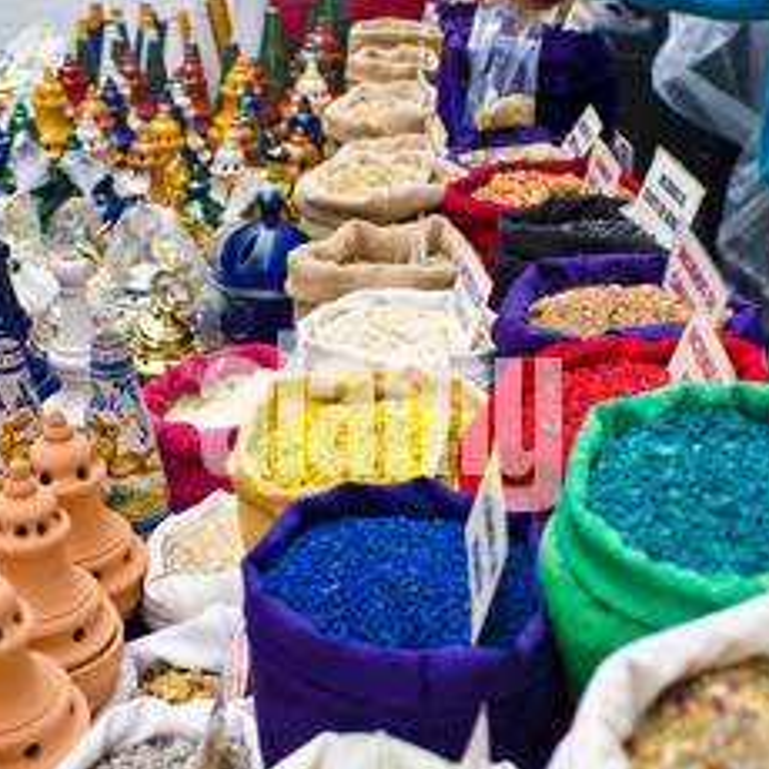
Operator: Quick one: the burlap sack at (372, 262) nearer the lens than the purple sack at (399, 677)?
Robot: No.
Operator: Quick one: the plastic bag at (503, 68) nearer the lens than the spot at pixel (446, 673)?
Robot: No.
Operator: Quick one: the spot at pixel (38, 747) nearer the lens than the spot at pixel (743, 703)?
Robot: No.
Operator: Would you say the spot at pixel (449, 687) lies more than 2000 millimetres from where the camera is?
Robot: No.
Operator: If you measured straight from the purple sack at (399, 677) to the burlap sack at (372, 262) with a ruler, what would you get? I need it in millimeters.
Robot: Roughly 1046 millimetres.
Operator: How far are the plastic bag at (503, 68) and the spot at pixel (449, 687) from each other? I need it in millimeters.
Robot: Roughly 1695 millimetres.
